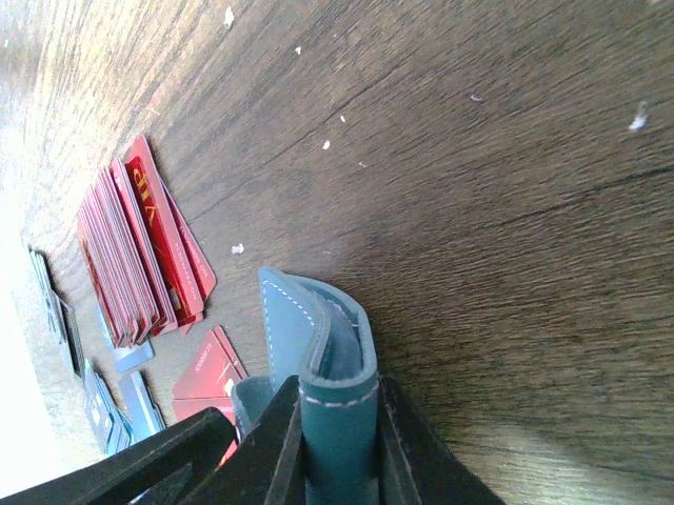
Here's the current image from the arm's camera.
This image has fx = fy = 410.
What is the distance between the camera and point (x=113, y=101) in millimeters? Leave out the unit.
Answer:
208
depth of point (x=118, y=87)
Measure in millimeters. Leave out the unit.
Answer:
199
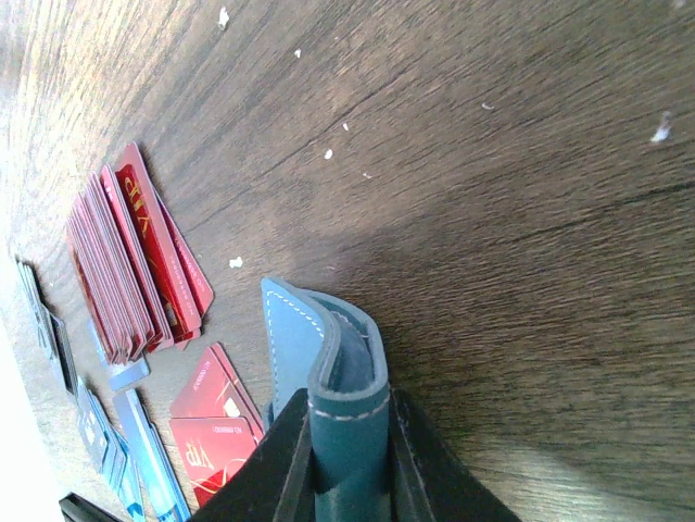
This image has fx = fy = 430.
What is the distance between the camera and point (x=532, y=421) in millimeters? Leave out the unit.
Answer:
88
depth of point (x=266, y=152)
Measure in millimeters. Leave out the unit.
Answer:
127
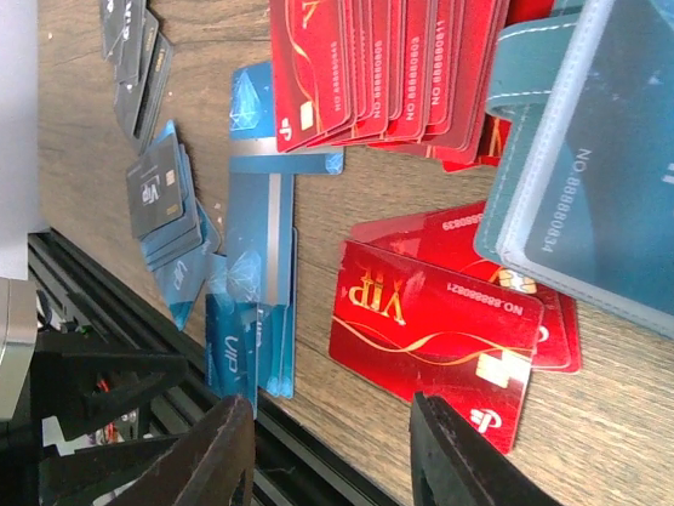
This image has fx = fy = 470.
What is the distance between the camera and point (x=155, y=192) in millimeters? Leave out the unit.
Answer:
318
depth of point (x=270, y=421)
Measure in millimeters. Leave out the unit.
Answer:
254
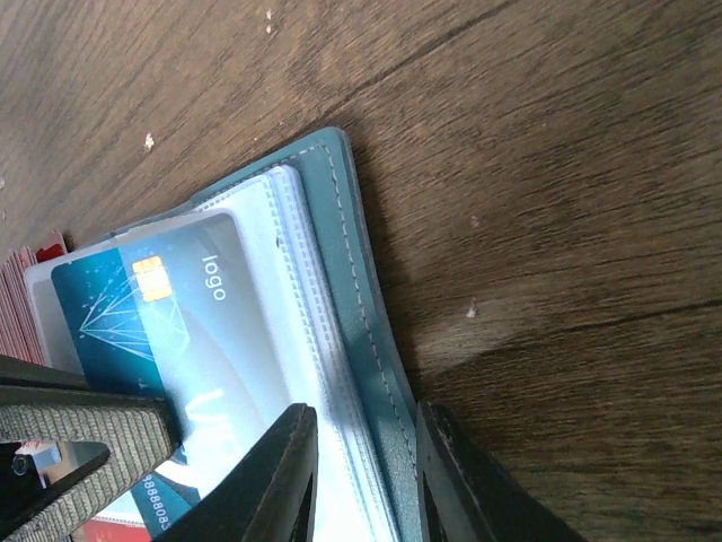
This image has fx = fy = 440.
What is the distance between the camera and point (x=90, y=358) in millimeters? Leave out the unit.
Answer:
126
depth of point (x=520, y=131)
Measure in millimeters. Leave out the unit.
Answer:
78
